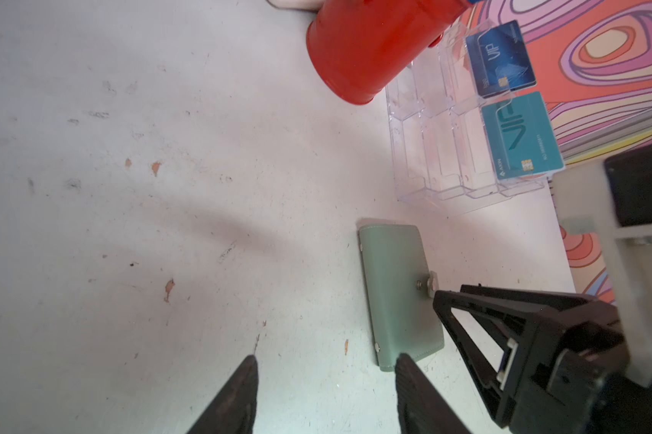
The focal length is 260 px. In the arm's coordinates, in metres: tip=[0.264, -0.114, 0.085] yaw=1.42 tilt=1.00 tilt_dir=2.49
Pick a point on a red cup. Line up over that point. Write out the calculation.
Red cup: at (371, 48)
Spot straight below the gripper: (250, 358)
Gap right in the image ≈ 0.057 m
Gap up in the image ≈ 0.218 m
Image right, in the arm's axes = (cos(yaw), sin(yaw)) = (cos(1.42), sin(1.42)) = (0.150, 0.989)
Image up, in the arm's axes = (-sin(yaw), cos(yaw)) = (-0.989, 0.150)
Move = gap right × image right + gap up × image up = 0.057 × (0.150, 0.989) + 0.218 × (-0.989, 0.150) = (-0.207, 0.089) m
Goal = tip + move = (0.264, -0.114) + (-0.207, 0.089) = (0.057, -0.025) m
Distance to move = √((-0.207)² + 0.089²) = 0.225 m
Already lined up (within 0.02 m)? 0.225 ≥ 0.02, so no
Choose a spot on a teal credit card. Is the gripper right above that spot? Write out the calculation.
Teal credit card: at (521, 134)
Spot straight below the gripper: (250, 358)
Gap right in the image ≈ 0.226 m
Gap up in the image ≈ 0.187 m
Image right, in the arm's axes = (cos(yaw), sin(yaw)) = (cos(1.42), sin(1.42)) = (0.150, 0.989)
Image up, in the arm's axes = (-sin(yaw), cos(yaw)) = (-0.989, 0.150)
Move = gap right × image right + gap up × image up = 0.226 × (0.150, 0.989) + 0.187 × (-0.989, 0.150) = (-0.151, 0.252) m
Goal = tip + move = (0.264, -0.114) + (-0.151, 0.252) = (0.113, 0.138) m
Distance to move = √((-0.151)² + 0.252²) = 0.294 m
Lined up (within 0.02 m)? 0.294 ≥ 0.02, so no
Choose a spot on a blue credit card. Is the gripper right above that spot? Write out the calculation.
Blue credit card: at (500, 59)
Spot straight below the gripper: (250, 358)
Gap right in the image ≈ 0.223 m
Gap up in the image ≈ 0.283 m
Image right, in the arm's axes = (cos(yaw), sin(yaw)) = (cos(1.42), sin(1.42)) = (0.150, 0.989)
Image up, in the arm's axes = (-sin(yaw), cos(yaw)) = (-0.989, 0.150)
Move = gap right × image right + gap up × image up = 0.223 × (0.150, 0.989) + 0.283 × (-0.989, 0.150) = (-0.246, 0.263) m
Goal = tip + move = (0.264, -0.114) + (-0.246, 0.263) = (0.018, 0.149) m
Distance to move = √((-0.246)² + 0.263²) = 0.360 m
Lined up (within 0.02 m)? 0.360 ≥ 0.02, so no
